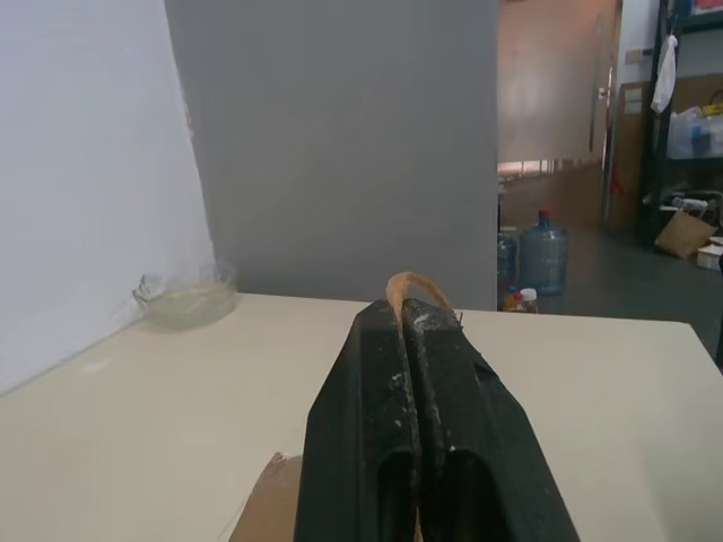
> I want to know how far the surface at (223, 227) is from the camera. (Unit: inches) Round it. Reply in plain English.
The depth is 34 inches.
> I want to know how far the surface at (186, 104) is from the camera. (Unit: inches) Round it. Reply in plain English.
Close to 32 inches.
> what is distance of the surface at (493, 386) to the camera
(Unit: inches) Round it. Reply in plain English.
I'd say 3 inches.
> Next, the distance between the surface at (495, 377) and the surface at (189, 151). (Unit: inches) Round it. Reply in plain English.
Somewhere around 34 inches.
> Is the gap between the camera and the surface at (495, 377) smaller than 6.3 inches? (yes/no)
yes
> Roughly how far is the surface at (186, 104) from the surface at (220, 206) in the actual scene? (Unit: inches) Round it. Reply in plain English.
8 inches or so.
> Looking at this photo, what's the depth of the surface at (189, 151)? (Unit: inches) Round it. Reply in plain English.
I'd estimate 33 inches.
